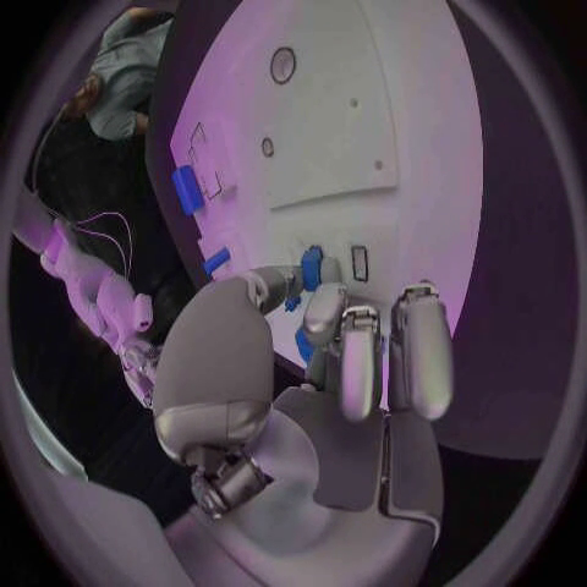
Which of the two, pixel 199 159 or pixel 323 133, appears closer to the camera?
pixel 323 133

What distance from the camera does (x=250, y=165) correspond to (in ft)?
0.431

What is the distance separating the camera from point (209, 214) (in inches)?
8.48

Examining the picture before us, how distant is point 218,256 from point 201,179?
8.5 centimetres

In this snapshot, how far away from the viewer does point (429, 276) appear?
96 mm

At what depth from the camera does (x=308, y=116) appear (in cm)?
8.4

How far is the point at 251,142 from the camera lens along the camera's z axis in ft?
0.386

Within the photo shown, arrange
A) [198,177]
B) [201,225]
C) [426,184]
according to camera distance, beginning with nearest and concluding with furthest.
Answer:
1. [426,184]
2. [198,177]
3. [201,225]

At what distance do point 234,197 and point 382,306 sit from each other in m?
0.174

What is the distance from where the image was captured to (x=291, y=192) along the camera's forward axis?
120 mm

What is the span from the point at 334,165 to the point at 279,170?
0.150 feet

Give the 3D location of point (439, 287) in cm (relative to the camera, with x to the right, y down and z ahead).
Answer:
(10.7, -0.3, 9.8)

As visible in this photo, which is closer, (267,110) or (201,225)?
(267,110)

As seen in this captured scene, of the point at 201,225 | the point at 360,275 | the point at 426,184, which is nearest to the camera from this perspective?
the point at 426,184

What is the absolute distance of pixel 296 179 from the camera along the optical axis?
112 millimetres

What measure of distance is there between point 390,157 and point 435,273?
0.228 feet

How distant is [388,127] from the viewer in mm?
66

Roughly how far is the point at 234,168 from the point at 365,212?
13.2 cm

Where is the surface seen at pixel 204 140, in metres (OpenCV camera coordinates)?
(-0.095, -0.127, 0.128)

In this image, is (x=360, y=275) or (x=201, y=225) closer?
(x=360, y=275)

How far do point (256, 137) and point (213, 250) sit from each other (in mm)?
185

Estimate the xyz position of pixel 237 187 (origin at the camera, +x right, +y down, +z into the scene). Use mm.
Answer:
(-63, -90, 156)

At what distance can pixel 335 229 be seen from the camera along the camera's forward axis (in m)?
0.120
